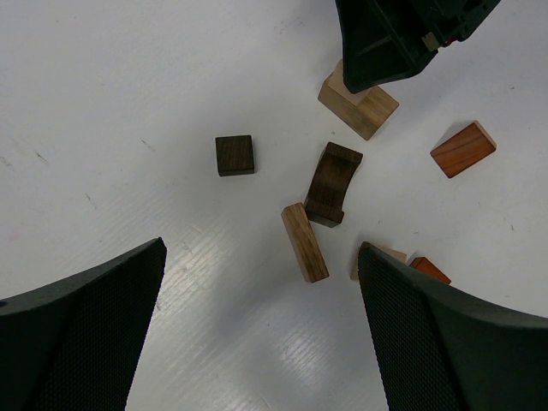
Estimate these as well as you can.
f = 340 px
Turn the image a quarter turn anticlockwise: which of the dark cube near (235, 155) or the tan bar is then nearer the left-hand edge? the dark cube
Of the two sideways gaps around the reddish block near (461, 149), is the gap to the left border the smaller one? no
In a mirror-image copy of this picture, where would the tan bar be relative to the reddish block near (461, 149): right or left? right
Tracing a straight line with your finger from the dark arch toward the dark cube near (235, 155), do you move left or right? left
